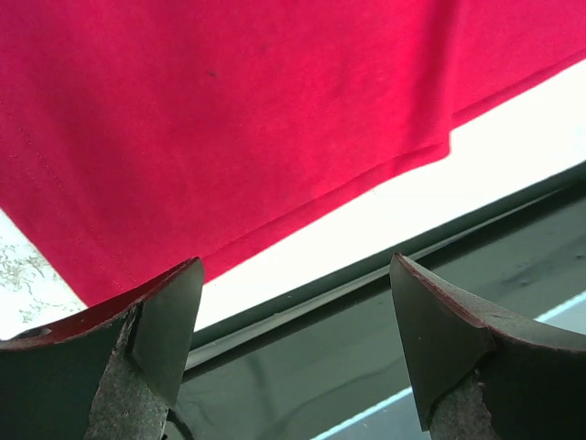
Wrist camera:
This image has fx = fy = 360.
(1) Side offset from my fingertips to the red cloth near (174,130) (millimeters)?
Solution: 49 left
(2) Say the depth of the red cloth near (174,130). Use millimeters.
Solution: 146
